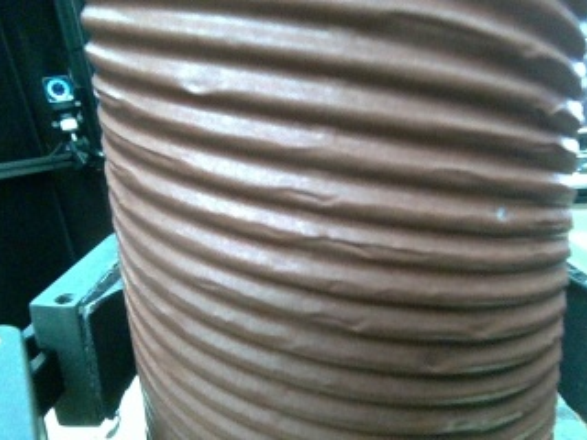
What is the distance between the camera and pixel 19,66 (m)? A rough figure will do. Digits only.
1.18
I want to know how far pixel 103,395 is from the camera. Report lengths in m. A rough figure will do. Digits only.
0.07
Tell me the distance from the viewpoint to pixel 33,153. Report lengths in m. A rough figure will do. Digits only.
1.22
I'd like to know the distance between pixel 19,66 and pixel 32,129. Report lengths in m. A rough figure will do. Digits only.
0.18
